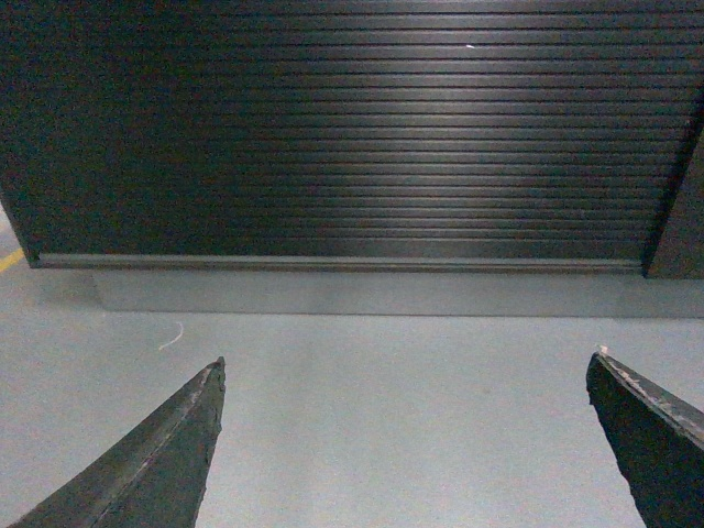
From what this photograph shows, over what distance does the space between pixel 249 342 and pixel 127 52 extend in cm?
61.7

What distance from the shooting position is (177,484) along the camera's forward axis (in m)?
0.08

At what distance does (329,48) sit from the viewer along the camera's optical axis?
75.4cm

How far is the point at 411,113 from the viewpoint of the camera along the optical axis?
31.71 inches

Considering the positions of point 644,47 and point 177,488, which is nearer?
point 177,488

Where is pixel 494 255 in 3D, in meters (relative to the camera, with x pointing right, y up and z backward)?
(0.283, 0.037, -0.932)

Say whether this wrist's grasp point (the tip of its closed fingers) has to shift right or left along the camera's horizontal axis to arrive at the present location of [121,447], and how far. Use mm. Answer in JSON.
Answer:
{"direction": "left", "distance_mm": 50}

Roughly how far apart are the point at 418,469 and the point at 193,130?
28.76 inches

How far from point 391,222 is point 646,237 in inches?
20.47

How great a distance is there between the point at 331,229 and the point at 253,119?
0.26 metres

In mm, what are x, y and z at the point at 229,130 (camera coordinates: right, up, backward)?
(-246, 269, -826)

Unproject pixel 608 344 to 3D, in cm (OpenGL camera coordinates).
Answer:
(54.5, -15.8, -96.5)

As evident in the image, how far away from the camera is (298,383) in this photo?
89.5cm

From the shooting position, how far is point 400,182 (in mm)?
868

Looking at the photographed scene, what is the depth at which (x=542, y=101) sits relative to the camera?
786 millimetres

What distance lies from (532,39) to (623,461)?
2.678 ft

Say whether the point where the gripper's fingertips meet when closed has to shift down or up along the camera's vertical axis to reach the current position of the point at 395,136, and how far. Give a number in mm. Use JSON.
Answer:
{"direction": "up", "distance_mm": 279}

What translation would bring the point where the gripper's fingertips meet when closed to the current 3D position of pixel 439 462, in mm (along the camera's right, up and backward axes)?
(123, -295, -636)

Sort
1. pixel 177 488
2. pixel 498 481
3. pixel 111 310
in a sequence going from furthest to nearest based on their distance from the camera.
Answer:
1. pixel 111 310
2. pixel 498 481
3. pixel 177 488

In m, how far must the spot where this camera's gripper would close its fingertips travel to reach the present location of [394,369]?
0.85

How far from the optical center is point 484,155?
83.6 cm

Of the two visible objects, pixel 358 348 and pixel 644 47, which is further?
pixel 358 348

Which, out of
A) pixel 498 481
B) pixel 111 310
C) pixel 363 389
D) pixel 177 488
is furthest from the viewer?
pixel 111 310

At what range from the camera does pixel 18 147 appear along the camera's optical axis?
855 millimetres

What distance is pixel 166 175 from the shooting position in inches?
34.47

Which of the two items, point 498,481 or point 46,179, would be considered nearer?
point 498,481

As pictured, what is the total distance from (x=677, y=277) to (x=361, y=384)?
0.70 metres
